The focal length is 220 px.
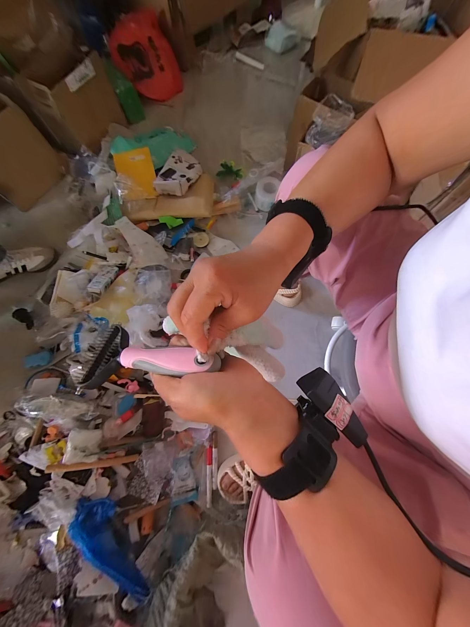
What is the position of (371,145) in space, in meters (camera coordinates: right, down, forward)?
(0.136, -0.167, 0.217)

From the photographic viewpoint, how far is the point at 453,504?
26.1 cm

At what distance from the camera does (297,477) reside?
0.16 m

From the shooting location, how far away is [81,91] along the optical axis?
0.76 metres

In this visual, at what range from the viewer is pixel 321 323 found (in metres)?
0.72

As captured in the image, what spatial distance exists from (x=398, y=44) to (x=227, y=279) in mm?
946

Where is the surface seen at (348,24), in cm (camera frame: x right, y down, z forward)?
(45.0, -114.5, 86.5)

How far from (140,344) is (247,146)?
36.72 inches

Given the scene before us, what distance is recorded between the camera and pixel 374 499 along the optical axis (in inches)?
6.72

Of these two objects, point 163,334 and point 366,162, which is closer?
point 366,162

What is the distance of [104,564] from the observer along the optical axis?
479 millimetres

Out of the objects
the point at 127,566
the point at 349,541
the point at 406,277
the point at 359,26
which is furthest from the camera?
the point at 359,26

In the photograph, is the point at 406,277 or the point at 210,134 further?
the point at 210,134

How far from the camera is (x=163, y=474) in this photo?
568mm

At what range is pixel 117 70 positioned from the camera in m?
0.87

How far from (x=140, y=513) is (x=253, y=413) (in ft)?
2.03

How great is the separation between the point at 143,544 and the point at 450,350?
0.78 m

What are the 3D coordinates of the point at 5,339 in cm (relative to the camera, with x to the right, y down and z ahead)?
(-77.7, 8.7, 73.7)

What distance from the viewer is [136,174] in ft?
2.69

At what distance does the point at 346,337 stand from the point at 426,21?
1.06 metres

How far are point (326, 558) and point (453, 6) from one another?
1454mm

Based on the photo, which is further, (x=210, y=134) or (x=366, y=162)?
(x=210, y=134)

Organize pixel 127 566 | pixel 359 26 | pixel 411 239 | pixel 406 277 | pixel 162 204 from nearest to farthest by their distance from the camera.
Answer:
pixel 406 277
pixel 411 239
pixel 127 566
pixel 162 204
pixel 359 26
